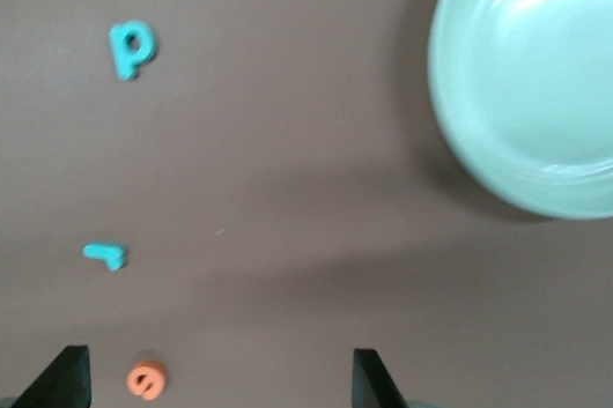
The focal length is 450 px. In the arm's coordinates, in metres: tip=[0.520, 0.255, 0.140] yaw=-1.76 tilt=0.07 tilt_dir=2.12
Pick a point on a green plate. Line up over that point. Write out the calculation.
Green plate: at (525, 41)
Spot straight below the gripper: (247, 249)
Offset right in the image ≈ 0.171 m
Offset up in the image ≈ 0.133 m
Image right, in the arm's axes = (cos(yaw), sin(yaw)) = (cos(-1.76), sin(-1.76)) = (-0.188, -0.982)
Image up, in the arm's axes = (-sin(yaw), cos(yaw)) = (0.982, -0.188)
Move = offset right × image right + offset up × image up = 0.171 × (-0.188, -0.982) + 0.133 × (0.982, -0.188) = (0.098, -0.193) m
New position = tip + move = (0.520, 0.255) + (0.098, -0.193) = (0.618, 0.062) m
Length of the move = √(0.098² + (-0.193)²) = 0.216 m
Lined up to begin with (within 0.02 m)? 0.216 ≥ 0.02, so no
